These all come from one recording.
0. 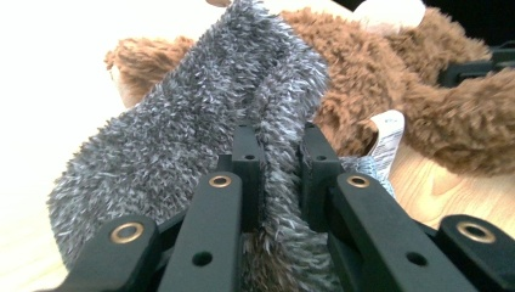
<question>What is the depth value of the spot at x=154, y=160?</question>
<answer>130 mm</answer>
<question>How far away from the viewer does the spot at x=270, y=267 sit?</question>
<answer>84 mm</answer>
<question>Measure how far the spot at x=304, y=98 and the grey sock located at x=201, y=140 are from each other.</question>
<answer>54 mm</answer>
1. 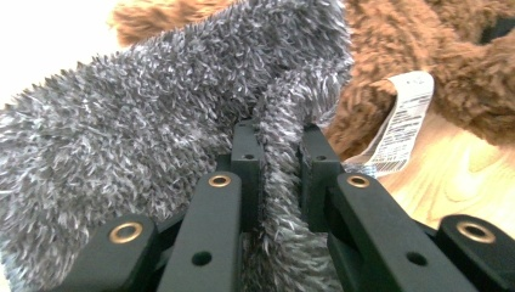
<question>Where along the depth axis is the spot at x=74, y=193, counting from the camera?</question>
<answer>109 mm</answer>
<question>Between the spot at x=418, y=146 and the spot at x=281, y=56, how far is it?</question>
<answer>172 mm</answer>
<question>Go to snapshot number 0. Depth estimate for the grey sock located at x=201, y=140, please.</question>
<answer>130 mm</answer>
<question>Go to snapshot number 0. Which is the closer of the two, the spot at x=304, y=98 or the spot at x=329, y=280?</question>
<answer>the spot at x=329, y=280</answer>
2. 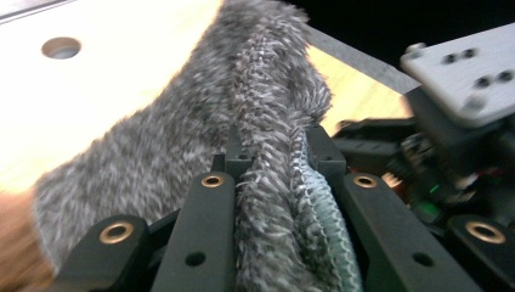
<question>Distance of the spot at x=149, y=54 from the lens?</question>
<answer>342 mm</answer>
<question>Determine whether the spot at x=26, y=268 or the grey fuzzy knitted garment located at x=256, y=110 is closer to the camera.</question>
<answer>the grey fuzzy knitted garment located at x=256, y=110</answer>
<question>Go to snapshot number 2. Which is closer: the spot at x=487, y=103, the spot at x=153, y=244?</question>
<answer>the spot at x=153, y=244</answer>
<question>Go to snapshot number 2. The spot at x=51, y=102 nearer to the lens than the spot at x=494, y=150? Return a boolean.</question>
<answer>false</answer>
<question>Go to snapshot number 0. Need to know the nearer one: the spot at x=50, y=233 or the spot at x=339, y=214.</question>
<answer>the spot at x=339, y=214</answer>
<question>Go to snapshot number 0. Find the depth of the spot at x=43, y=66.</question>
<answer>261 mm</answer>
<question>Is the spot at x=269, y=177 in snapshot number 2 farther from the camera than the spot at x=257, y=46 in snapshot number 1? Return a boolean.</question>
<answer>false</answer>
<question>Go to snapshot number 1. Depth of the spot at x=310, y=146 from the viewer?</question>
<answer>90 mm</answer>
